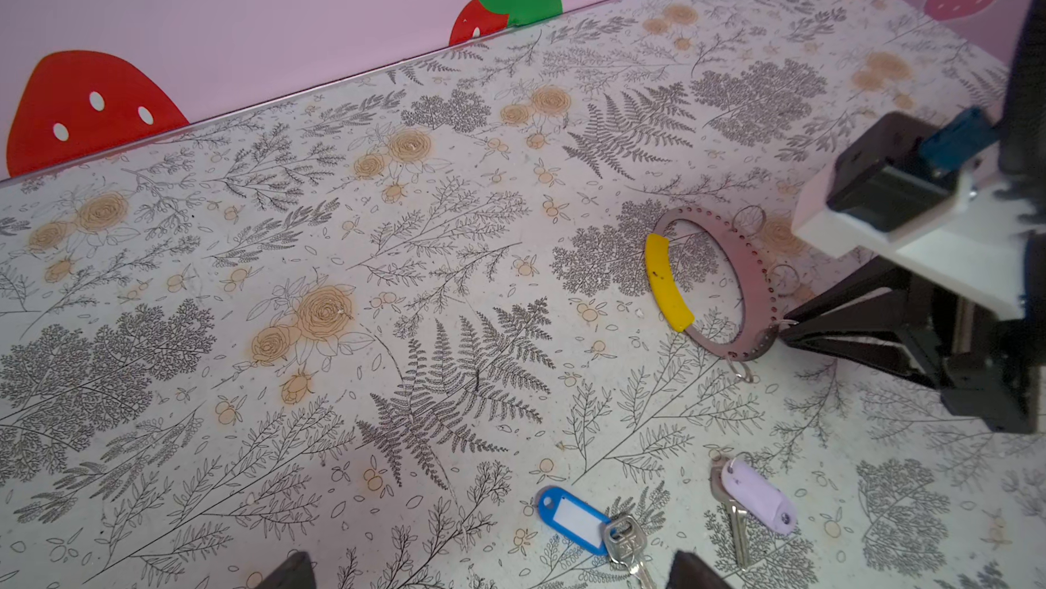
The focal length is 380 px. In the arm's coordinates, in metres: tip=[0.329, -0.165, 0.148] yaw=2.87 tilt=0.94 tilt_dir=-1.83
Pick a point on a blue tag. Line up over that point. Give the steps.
Blue tag: pixel (567, 514)
Spot straight below the gripper: (498, 569)
Offset right in the image ≈ 0.041 m
Offset up in the image ≈ 0.027 m
Image right, in the arm's axes = (cos(yaw), sin(yaw)) = (cos(2.87), sin(2.87)) = (-0.963, 0.268)
Image up, in the arm's axes = (-sin(yaw), cos(yaw)) = (-0.268, -0.963)
Move = offset right * image right + offset up * image up = 0.041 * (-0.963, 0.268) + 0.027 * (-0.268, -0.963) = (-0.047, -0.015) m
Goal = tip + move = (0.329, -0.165) + (-0.047, -0.015) = (0.282, -0.180) m
Distance to move = sqrt((-0.047)^2 + (-0.015)^2) = 0.049 m
Already lined up (within 0.02 m)? 0.049 >= 0.02, so no
